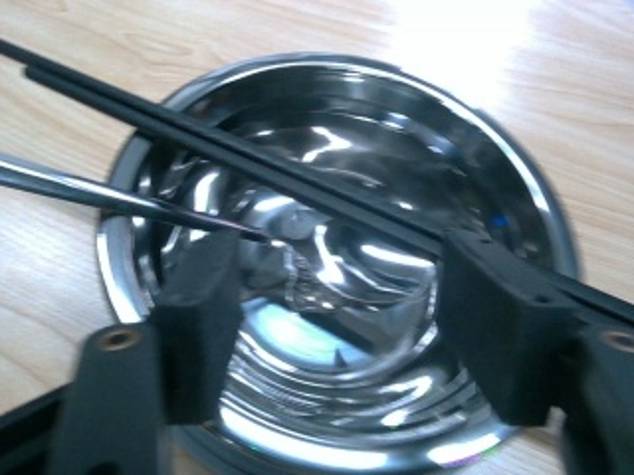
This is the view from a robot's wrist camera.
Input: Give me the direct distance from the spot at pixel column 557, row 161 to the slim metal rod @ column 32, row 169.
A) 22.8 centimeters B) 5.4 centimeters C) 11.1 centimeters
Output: A
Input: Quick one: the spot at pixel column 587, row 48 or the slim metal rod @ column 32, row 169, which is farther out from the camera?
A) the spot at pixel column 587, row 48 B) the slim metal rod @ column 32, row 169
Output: A
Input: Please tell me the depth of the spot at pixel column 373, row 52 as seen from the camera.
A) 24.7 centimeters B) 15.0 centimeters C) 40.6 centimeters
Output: A
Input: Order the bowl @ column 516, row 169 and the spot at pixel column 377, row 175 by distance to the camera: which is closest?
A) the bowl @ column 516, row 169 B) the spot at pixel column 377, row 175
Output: A
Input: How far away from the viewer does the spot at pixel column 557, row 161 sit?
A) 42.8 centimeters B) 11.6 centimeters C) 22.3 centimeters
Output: C
